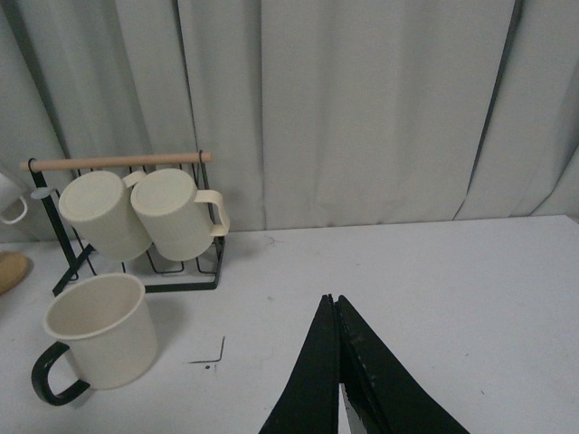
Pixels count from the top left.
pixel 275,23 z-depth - 17.0 inches.
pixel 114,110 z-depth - 19.1 inches.
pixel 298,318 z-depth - 18.0 inches.
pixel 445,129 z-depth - 21.0 inches.
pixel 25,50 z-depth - 18.0 inches.
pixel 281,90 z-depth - 18.9 inches.
